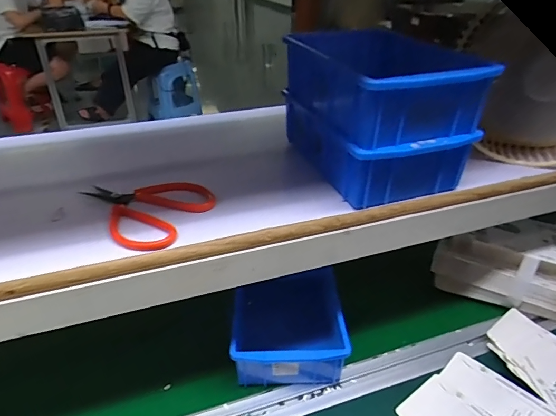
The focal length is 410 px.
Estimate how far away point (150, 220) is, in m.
0.385
